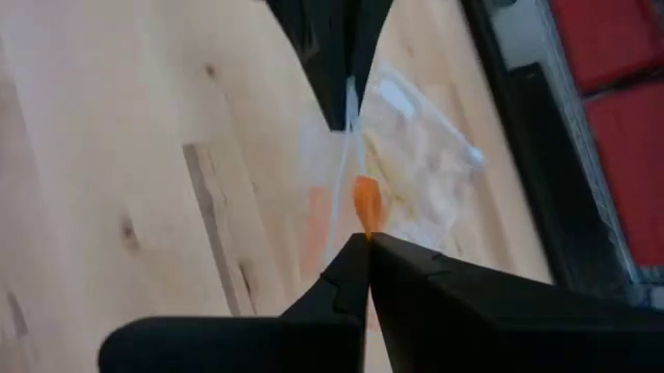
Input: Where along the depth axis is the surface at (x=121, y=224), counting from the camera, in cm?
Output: Approximately 23.7 centimetres.
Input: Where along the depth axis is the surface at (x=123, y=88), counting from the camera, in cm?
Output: Approximately 25.2 centimetres.
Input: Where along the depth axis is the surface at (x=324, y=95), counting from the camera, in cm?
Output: Approximately 15.2 centimetres.
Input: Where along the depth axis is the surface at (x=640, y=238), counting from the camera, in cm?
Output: Approximately 100.0 centimetres.
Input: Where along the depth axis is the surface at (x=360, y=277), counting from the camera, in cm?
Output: Approximately 7.4 centimetres.
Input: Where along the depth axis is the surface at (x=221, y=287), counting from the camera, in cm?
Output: Approximately 25.6 centimetres.
